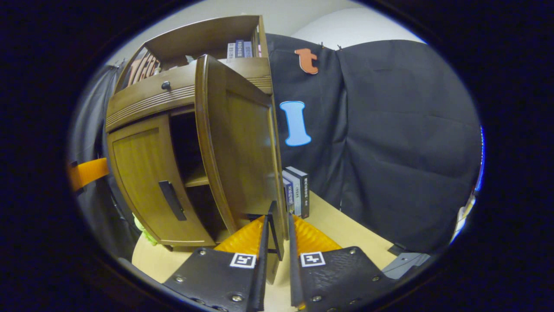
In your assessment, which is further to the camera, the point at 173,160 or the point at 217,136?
the point at 173,160

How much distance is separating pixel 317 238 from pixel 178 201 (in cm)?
39.6

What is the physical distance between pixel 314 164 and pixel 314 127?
0.261 metres

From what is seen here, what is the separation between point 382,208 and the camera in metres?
0.665

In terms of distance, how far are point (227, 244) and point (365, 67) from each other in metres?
1.124

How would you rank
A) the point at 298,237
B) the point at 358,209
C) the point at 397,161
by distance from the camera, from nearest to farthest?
the point at 298,237 < the point at 397,161 < the point at 358,209

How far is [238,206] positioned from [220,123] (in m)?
0.095

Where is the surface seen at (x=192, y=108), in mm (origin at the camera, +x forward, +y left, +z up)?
(283, 213, 143)

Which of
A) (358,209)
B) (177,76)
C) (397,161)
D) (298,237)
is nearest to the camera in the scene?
(298,237)

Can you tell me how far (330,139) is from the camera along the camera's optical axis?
2.855 ft

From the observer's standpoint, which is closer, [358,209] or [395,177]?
[395,177]

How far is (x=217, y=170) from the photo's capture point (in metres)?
0.111

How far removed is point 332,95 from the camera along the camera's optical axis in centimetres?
79.0

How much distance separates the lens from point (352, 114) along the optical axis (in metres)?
0.801

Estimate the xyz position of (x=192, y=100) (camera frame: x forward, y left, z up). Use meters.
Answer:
(0.266, 0.207, 0.163)

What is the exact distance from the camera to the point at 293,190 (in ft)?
1.948

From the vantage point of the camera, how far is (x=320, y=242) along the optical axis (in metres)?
0.081

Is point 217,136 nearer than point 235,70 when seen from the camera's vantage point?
Yes

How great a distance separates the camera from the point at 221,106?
116 millimetres

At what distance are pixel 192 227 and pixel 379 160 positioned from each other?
0.978 metres

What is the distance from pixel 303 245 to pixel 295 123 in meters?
0.769

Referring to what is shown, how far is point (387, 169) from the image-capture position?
24.94 inches

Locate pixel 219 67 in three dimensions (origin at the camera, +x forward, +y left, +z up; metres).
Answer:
(0.103, 0.059, 0.105)
